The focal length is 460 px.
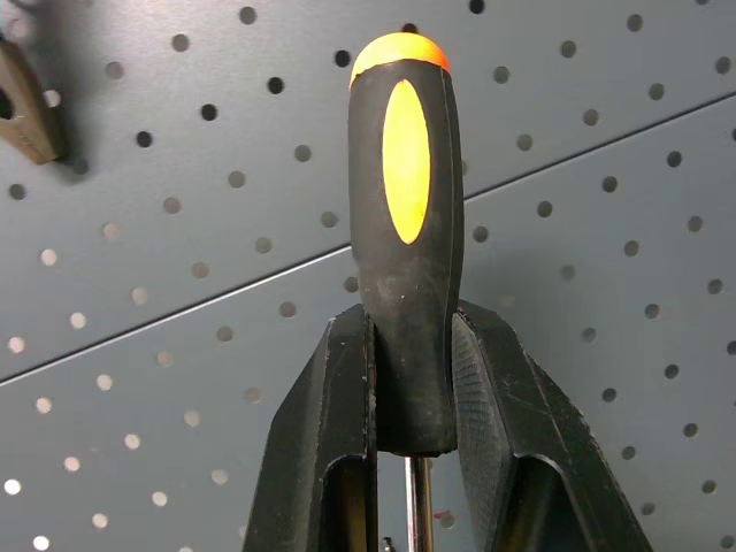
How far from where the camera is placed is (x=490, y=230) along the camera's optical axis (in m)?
0.179

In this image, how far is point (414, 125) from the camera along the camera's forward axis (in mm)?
85

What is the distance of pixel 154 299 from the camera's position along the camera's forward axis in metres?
0.176

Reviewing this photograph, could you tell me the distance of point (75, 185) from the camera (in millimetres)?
169

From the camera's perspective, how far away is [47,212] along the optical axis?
0.171 m

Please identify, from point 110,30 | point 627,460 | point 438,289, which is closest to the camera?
point 438,289

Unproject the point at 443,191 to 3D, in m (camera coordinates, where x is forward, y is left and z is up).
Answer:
(0.086, -0.014, 0.016)

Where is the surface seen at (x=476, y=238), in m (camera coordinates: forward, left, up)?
(0.178, -0.043, 0.016)

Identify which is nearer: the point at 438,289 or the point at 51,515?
the point at 438,289

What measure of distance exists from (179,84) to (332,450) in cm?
15.6

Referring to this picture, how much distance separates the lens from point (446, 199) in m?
0.086

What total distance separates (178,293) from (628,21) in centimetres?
20.1

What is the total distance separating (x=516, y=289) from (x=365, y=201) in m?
0.113

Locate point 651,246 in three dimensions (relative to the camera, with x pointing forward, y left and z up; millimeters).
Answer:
(183, -116, 13)

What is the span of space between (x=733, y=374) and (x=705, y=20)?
0.468 feet

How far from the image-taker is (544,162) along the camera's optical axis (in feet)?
0.579

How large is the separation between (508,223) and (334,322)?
113 millimetres

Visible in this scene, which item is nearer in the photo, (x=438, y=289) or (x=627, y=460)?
(x=438, y=289)

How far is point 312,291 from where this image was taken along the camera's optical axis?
18.0 centimetres

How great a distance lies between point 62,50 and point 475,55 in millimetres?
151

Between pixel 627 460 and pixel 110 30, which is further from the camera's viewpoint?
pixel 627 460

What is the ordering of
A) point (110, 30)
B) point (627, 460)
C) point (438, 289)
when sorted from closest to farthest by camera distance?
point (438, 289)
point (110, 30)
point (627, 460)

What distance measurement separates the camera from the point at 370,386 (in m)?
0.069
